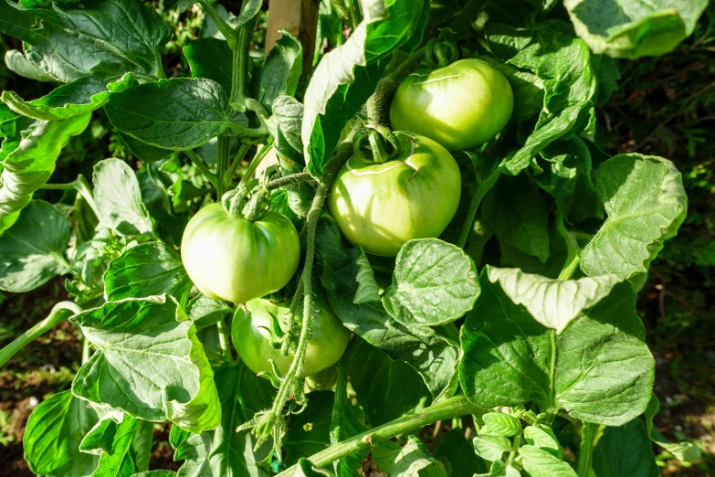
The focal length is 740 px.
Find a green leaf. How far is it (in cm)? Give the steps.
Position in the image: (560, 362)
Edges: (463, 345), (653, 369)
Size in the image = sqrt((653 - 463)**2 + (369 - 345)**2) = 192 px
Real size ~ 10.4 cm
Distance = focal length * real size / size in the image = 740 * 10.4 / 192 = 40.1 cm
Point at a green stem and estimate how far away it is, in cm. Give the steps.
Position in the image: (308, 277)
Edges: (267, 436), (343, 143)
Size in the image = sqrt((343 - 267)**2 + (436 - 143)**2) = 303 px
Real size ~ 16.6 cm
Distance = focal length * real size / size in the image = 740 * 16.6 / 303 = 40.5 cm
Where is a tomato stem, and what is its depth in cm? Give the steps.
Position in the image: (392, 431)
Edges: (278, 475), (468, 402)
Size in the image = sqrt((468 - 278)**2 + (475 - 402)**2) = 204 px
Real size ~ 11.5 cm
Distance = focal length * real size / size in the image = 740 * 11.5 / 204 = 41.7 cm
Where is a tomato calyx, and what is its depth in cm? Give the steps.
Position in the image: (375, 144)
Edges: (352, 144), (401, 146)
Size in the image = sqrt((401 - 352)**2 + (146 - 144)**2) = 49 px
Real size ~ 2.7 cm
Distance = focal length * real size / size in the image = 740 * 2.7 / 49 = 40.8 cm
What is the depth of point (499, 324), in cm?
40.0
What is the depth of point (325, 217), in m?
0.43
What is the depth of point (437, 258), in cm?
37.9
